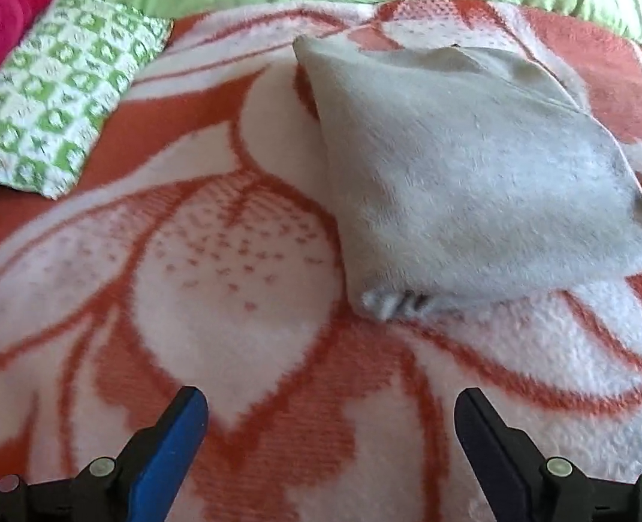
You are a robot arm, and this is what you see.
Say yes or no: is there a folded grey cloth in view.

Yes, there is a folded grey cloth in view.

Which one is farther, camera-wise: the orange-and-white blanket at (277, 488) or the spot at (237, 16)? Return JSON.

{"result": "spot at (237, 16)"}

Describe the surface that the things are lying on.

They are lying on a soft blanket with a reddish-orange and white floral pattern.

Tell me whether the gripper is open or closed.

The gripper is open.

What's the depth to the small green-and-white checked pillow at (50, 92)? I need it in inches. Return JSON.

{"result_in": 14.0}

